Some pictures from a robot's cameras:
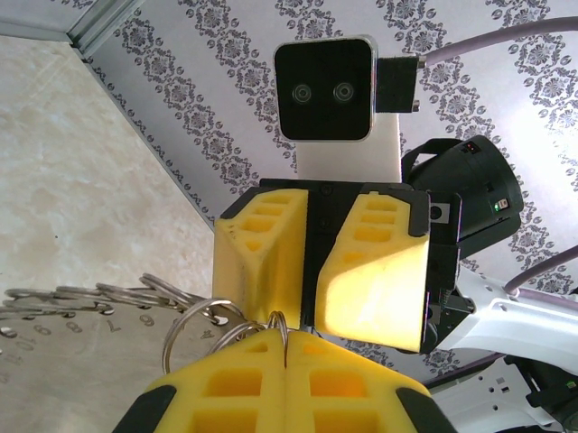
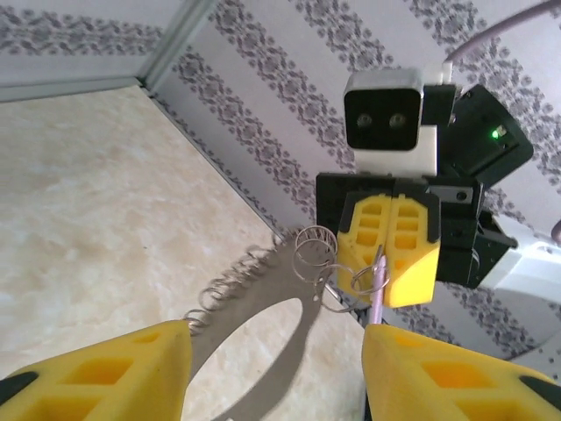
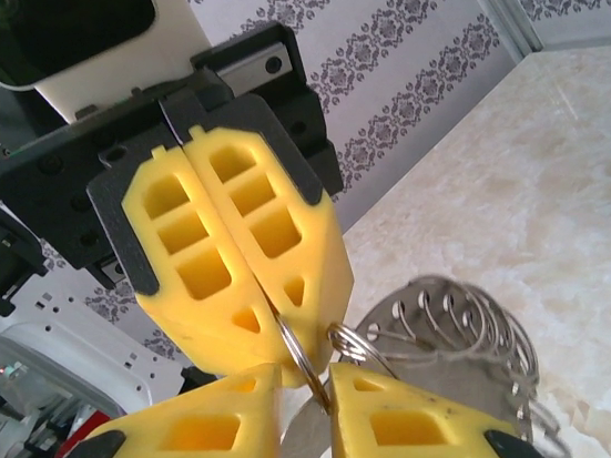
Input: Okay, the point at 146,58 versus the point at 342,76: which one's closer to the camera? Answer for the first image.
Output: The point at 342,76.
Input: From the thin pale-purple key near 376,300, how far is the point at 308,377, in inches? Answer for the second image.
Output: 17.5 inches.
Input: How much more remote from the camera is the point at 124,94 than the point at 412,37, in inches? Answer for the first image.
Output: 4.3 inches.
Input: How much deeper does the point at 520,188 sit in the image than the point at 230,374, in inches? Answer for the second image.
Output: 7.4 inches.
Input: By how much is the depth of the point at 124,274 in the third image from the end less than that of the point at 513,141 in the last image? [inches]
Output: 7.5 inches.
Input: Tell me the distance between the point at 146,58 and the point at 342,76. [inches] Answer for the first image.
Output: 24.6 inches.
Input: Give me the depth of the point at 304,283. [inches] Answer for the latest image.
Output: 3.8 inches.
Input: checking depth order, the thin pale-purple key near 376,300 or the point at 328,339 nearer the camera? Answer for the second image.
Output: The thin pale-purple key near 376,300.
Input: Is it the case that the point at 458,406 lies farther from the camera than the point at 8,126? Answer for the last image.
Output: No.
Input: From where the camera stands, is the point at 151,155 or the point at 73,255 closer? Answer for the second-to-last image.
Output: The point at 73,255.
